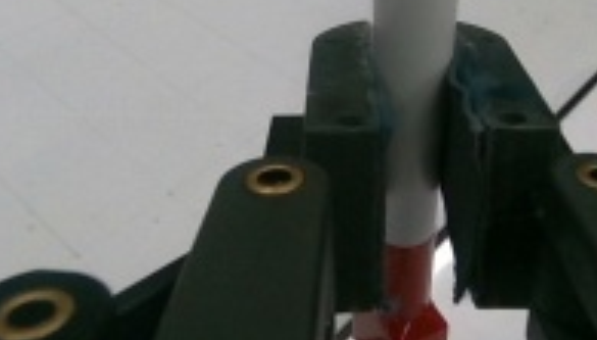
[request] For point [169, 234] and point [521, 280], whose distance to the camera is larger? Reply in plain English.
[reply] Of point [169, 234] and point [521, 280], the more remote from the camera is point [169, 234].
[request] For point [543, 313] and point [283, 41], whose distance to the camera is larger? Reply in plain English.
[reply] Of point [543, 313] and point [283, 41], the more remote from the camera is point [283, 41].
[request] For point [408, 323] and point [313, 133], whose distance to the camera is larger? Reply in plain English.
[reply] Of point [408, 323] and point [313, 133], the more remote from the camera is point [408, 323].
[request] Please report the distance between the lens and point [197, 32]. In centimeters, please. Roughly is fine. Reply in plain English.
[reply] Point [197, 32] lies at roughly 25 centimeters from the camera.
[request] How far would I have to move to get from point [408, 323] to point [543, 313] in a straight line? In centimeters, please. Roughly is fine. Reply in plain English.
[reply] The distance separating point [408, 323] and point [543, 313] is roughly 3 centimeters.
